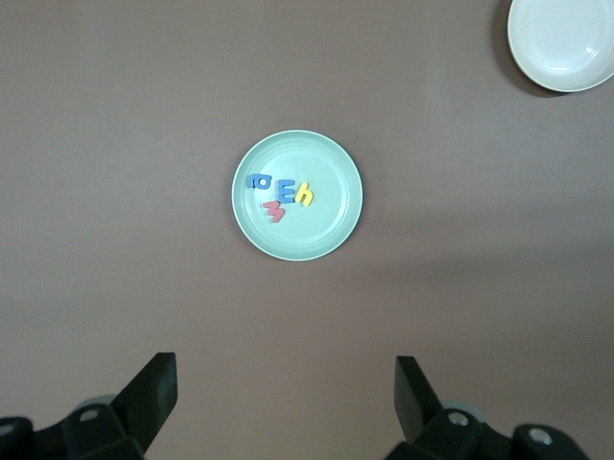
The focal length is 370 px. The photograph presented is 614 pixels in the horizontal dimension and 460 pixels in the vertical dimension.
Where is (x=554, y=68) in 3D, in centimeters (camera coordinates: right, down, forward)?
(38.3, -26.1, 57.9)

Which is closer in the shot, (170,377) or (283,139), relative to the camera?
(170,377)

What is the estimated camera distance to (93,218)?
0.59m

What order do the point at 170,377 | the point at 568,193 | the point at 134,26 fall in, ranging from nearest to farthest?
the point at 170,377 → the point at 134,26 → the point at 568,193

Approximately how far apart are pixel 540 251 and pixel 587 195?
11.8 cm

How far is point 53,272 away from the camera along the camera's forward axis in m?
0.60

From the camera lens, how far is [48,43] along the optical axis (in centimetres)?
55.8

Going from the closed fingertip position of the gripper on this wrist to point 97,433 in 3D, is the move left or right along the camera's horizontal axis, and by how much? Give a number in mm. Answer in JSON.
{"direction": "left", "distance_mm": 45}

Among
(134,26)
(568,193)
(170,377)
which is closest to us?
(170,377)

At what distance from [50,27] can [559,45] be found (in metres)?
0.78

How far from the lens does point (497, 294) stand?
2.048 feet

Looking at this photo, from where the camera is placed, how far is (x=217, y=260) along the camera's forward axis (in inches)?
23.76

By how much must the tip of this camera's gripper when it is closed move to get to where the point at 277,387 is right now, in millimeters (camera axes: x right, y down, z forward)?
(-45, 200, 468)

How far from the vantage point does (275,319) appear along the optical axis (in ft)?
2.03

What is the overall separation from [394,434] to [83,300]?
0.57m

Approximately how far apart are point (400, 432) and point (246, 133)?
1.879ft

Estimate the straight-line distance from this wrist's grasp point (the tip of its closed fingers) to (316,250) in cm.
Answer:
42.5

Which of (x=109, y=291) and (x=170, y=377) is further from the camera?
(x=109, y=291)

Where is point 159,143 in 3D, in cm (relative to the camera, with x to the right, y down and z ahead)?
(-23.5, -14.2, 57.9)

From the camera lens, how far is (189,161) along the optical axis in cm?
58.4

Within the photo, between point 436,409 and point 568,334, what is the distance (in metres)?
0.67

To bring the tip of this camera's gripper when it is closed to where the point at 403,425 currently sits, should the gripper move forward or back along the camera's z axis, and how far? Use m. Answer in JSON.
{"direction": "back", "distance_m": 0.027}

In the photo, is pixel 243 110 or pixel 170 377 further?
pixel 243 110

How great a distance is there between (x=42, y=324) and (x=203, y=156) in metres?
0.39

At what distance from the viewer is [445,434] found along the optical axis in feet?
0.32

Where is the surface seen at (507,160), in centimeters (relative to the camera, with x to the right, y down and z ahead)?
(31.9, -11.9, 59.9)

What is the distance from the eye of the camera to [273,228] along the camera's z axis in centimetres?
59.1
